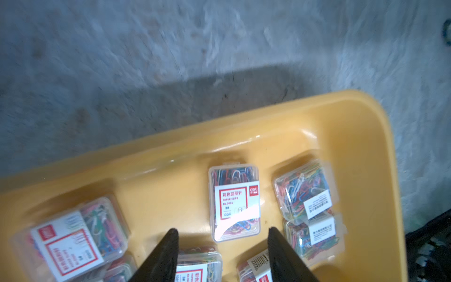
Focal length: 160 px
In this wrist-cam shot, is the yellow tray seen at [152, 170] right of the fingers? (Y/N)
N
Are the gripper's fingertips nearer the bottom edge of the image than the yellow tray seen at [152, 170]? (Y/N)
Y
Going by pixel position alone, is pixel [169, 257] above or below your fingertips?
Below
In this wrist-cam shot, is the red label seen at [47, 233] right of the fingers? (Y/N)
N
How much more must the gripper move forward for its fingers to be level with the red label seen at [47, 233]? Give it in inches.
Roughly 0.7 inches
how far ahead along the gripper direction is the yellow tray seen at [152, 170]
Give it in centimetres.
Roughly 6.8 centimetres
